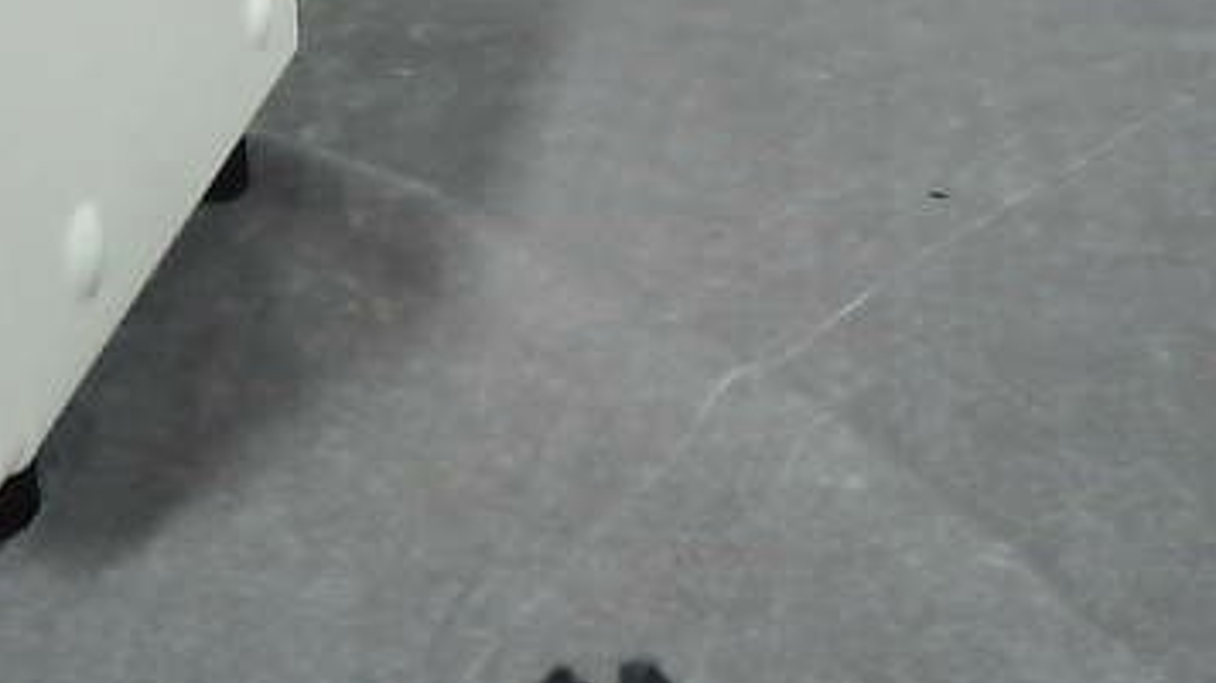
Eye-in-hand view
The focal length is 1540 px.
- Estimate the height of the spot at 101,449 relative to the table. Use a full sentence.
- The spot at 101,449 is 0.0 inches above the table.
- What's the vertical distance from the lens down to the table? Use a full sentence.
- The lens's height over the table is 8.1 inches.
